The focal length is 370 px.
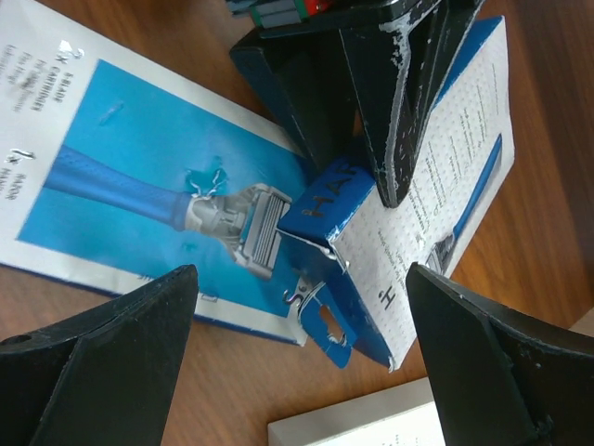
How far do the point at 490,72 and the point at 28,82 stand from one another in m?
0.24

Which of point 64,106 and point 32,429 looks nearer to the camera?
point 32,429

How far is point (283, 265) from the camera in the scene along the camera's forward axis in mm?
204

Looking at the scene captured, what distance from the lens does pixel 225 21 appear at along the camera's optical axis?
0.744ft

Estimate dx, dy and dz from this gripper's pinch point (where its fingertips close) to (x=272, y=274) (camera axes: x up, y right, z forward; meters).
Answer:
(-0.007, -0.016, 0.052)

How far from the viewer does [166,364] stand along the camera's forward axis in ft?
0.38

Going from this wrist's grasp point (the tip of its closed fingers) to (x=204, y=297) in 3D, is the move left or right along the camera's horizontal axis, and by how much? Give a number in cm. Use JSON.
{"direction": "left", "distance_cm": 4.9}

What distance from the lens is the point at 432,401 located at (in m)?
0.25

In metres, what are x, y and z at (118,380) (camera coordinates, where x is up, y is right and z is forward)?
(-0.036, -0.045, 0.087)

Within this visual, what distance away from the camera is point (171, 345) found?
0.12 m

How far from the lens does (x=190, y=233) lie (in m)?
0.18

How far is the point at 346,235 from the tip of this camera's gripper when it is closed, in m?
0.02

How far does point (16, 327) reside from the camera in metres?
0.18

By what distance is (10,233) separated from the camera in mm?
152

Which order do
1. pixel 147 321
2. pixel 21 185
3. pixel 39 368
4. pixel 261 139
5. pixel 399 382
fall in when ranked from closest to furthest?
pixel 39 368
pixel 147 321
pixel 21 185
pixel 261 139
pixel 399 382

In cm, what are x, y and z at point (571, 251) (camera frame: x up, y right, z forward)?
(-2.3, 27.6, 37.3)

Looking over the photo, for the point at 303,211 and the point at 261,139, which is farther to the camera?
the point at 261,139

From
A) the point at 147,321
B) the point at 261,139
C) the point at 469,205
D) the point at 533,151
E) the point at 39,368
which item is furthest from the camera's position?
the point at 533,151

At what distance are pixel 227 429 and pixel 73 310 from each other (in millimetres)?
113

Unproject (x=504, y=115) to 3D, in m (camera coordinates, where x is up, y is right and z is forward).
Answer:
(0.073, 0.130, 0.235)

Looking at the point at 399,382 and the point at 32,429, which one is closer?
the point at 32,429

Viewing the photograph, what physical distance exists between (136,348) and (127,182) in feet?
0.33

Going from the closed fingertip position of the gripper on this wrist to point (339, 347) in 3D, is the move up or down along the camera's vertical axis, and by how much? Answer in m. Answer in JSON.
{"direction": "down", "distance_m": 0.042}

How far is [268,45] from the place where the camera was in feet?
0.47

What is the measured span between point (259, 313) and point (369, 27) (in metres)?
0.15

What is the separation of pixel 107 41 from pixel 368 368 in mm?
253

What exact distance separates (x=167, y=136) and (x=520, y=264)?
0.32m
